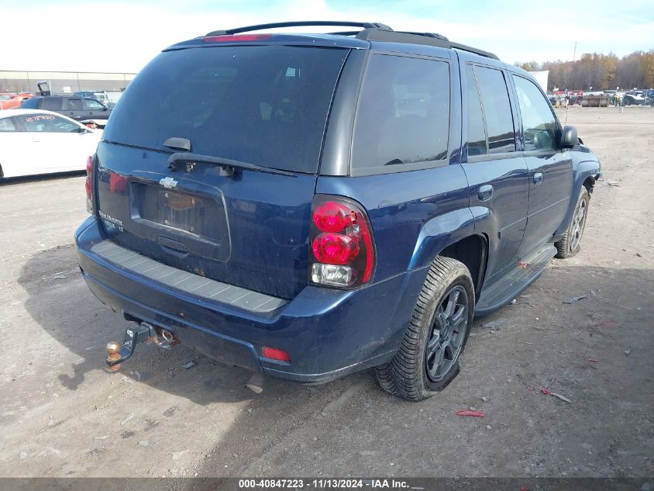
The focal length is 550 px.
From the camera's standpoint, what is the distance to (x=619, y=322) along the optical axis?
14.9 ft

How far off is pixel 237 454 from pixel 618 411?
2.26 meters

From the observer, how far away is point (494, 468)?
9.15 ft

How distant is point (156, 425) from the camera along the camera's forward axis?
123 inches

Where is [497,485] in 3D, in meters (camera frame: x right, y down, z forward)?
(0.83, 1.17, 2.67)

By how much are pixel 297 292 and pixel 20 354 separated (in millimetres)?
2455

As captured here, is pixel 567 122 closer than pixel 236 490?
No

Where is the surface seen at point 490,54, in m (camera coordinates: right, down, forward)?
(1.28, -1.49, 4.30)

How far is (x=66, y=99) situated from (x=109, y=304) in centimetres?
1793

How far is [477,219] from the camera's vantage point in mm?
3378

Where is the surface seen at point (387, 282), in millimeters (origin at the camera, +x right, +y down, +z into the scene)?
(296, 183, 2703)

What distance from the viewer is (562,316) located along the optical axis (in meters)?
4.69

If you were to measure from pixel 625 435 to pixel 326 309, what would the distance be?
191 cm

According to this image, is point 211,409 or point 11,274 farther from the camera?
point 11,274

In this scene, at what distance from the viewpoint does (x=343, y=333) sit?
8.52 ft

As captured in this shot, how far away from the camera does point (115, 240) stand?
344 centimetres

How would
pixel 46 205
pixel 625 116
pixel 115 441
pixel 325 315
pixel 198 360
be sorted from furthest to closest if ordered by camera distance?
pixel 625 116 > pixel 46 205 > pixel 198 360 > pixel 115 441 > pixel 325 315

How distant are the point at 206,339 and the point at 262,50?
157cm

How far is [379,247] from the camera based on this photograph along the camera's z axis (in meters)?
2.62

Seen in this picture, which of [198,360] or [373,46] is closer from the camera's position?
[373,46]

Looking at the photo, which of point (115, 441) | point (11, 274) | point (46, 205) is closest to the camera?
point (115, 441)

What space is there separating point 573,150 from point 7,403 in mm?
5340

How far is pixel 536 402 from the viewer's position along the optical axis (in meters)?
3.37
